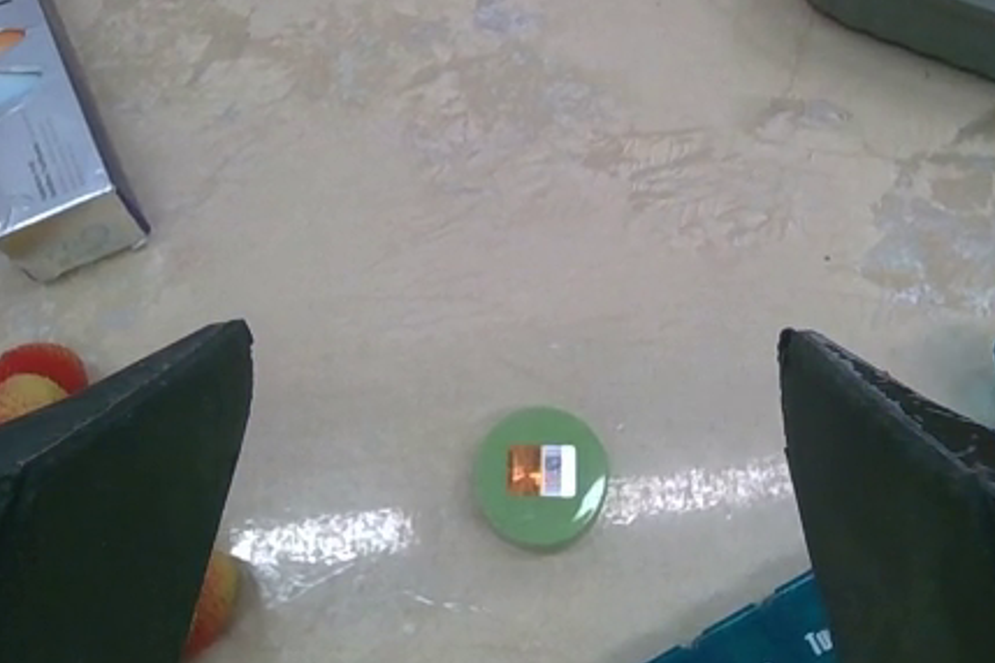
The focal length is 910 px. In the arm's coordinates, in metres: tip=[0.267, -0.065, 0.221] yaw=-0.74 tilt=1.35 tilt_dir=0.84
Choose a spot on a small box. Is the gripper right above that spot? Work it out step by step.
Small box: at (61, 207)
Going straight down, the gripper lands at: (535, 538)
Error right in the image ~ -0.182 m
Error up in the image ~ 0.115 m
Image right, in the arm's axes = (cos(yaw), sin(yaw)) = (cos(-0.74), sin(-0.74)) = (0.738, -0.674)
Image up, in the arm's axes = (-sin(yaw), cos(yaw)) = (0.674, 0.738)
Move = error right * image right + error up * image up = -0.182 * (0.738, -0.674) + 0.115 * (0.674, 0.738) = (-0.057, 0.208) m
New position = tip + move = (0.267, -0.065) + (-0.057, 0.208) = (0.210, 0.143) m
Length of the move = sqrt((-0.057)**2 + 0.208**2) = 0.216 m
Lined up (within 0.02 m)? 0.216 >= 0.02, so no
